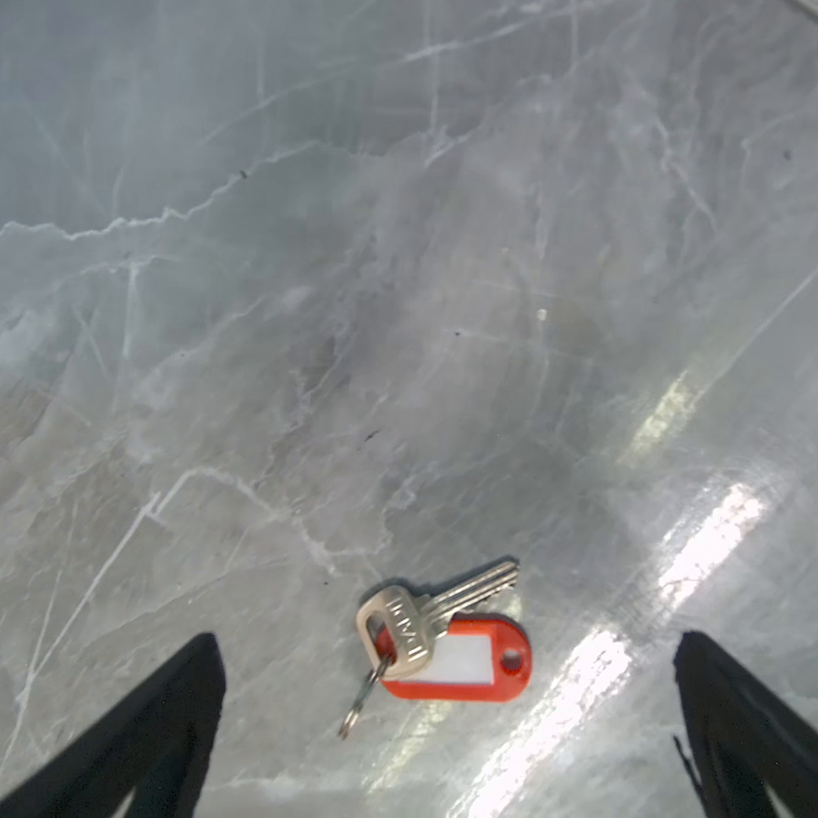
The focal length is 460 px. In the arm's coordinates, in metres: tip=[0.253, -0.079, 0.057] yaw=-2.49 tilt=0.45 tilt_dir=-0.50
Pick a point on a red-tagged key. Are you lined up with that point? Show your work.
Red-tagged key: pixel (431, 627)
Spot straight below the gripper: (473, 558)
Error right in the picture: about -0.014 m
Error up in the picture: about -0.021 m
Picture right, in the arm's axes = (cos(yaw), sin(yaw)) = (cos(-2.49), sin(-2.49)) = (-0.795, -0.606)
Picture up, in the arm's axes = (-sin(yaw), cos(yaw)) = (0.606, -0.795)
Move = error right * picture right + error up * picture up = -0.014 * (-0.795, -0.606) + (-0.021) * (0.606, -0.795) = (-0.002, 0.025) m
Target = tip + move = (0.253, -0.079) + (-0.002, 0.025) = (0.251, -0.054) m
Distance to move = sqrt((-0.002)^2 + 0.025^2) = 0.025 m
Lined up (within 0.02 m)? 0.025 >= 0.02, so no
